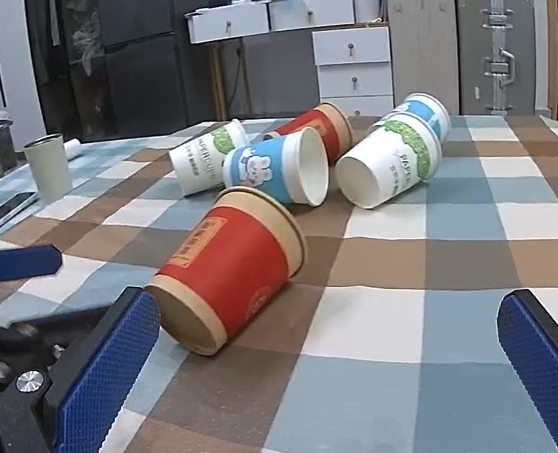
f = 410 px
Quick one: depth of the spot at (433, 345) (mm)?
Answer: Measured from the camera, the spot at (433, 345) is 211 millimeters away.
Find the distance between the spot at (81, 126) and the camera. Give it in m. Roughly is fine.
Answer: Looking through the camera, the spot at (81, 126) is about 2.53 meters away.
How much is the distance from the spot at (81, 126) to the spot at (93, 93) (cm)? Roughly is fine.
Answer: The Euclidean distance from the spot at (81, 126) to the spot at (93, 93) measures 29 centimeters.
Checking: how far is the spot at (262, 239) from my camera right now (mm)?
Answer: The range from the camera to the spot at (262, 239) is 239 millimeters.
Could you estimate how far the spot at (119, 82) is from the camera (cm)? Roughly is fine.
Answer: Looking through the camera, the spot at (119, 82) is about 212 centimeters away.
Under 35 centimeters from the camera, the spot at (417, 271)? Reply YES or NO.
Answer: YES.
